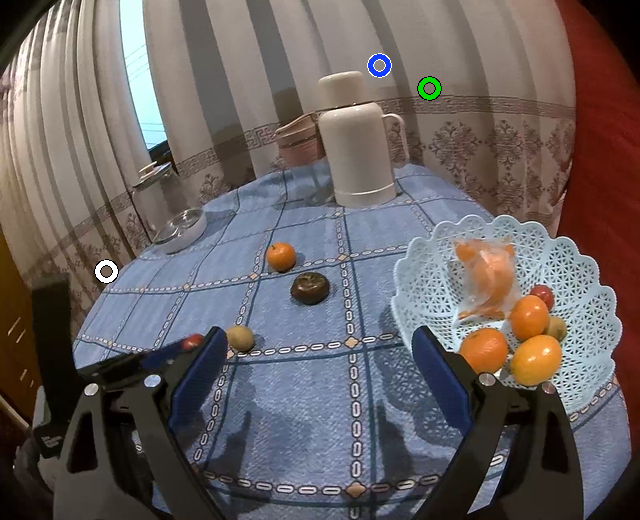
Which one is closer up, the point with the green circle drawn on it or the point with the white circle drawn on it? It looks like the point with the green circle drawn on it is nearer.
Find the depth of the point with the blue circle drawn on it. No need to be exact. Close to 473 mm.
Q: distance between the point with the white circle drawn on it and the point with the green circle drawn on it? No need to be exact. Around 1275 mm, point to point.
